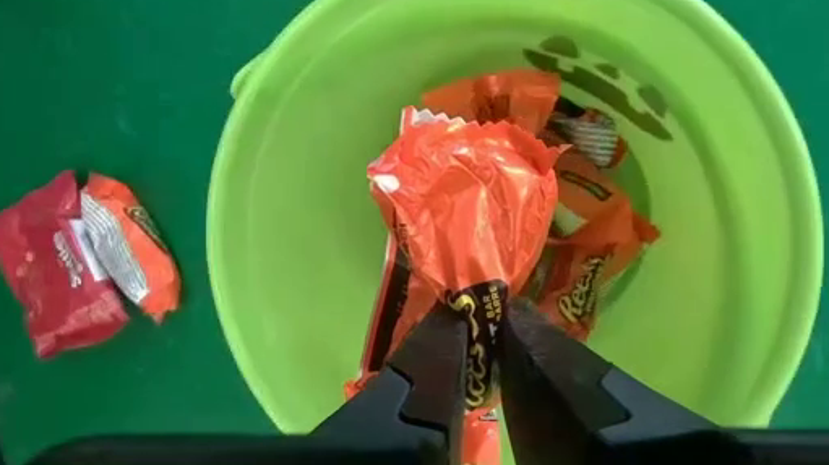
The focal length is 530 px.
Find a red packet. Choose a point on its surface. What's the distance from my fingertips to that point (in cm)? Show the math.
Where the fingertips would meet: at (493, 328), depth ≈ 10.9 cm
Red packet: at (57, 279), depth ≈ 28.6 cm
Ahead = object depth - fingertip depth = 28.6 - 10.9 = 17.7 cm
Right of the fingertips ≈ -22.1 cm
Down from the fingertips ≈ 0.4 cm
Straight-line distance = √(ahead² + right² + down²) = √(17.7² + (-22.1)² + 0.4²) = 28.3 cm
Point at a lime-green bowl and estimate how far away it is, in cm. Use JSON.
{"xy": [442, 15], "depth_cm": 14.5}
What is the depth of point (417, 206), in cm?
10.6
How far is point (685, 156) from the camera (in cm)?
15.9
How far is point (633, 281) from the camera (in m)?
0.20
